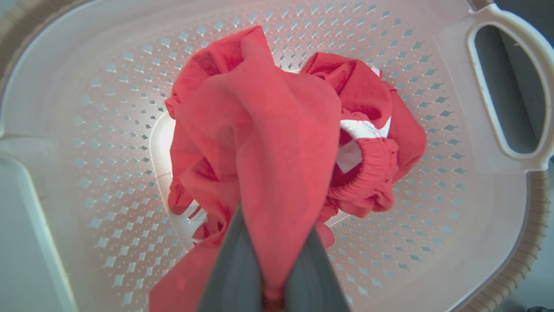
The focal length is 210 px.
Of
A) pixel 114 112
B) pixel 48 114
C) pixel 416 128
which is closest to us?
pixel 48 114

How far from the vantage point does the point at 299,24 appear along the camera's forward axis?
0.179 m

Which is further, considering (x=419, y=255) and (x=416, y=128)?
(x=416, y=128)

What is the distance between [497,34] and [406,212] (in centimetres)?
15.3

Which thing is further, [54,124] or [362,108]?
[362,108]

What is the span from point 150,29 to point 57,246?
130 mm

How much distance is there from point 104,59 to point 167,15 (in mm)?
47

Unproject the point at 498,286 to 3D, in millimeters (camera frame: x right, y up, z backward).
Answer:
(131, -81, -116)

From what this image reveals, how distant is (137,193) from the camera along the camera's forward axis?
18.1 cm

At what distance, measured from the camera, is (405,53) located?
0.600ft

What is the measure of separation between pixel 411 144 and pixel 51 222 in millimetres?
246

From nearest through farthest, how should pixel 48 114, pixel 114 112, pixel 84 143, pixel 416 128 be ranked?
pixel 48 114 < pixel 84 143 < pixel 114 112 < pixel 416 128

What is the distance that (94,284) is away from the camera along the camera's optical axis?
0.112 metres

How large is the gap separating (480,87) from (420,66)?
4.7cm

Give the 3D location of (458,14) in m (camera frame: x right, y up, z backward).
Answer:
(0.125, 0.094, -0.139)

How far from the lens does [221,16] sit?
14.2 centimetres

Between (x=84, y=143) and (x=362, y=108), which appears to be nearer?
(x=84, y=143)

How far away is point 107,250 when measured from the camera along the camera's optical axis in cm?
13.1

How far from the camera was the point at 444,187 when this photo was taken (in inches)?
7.13

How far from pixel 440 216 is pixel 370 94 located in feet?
0.385

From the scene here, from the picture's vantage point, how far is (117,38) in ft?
0.392

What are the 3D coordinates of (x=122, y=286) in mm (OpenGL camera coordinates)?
(-99, -87, -129)

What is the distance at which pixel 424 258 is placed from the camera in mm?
152
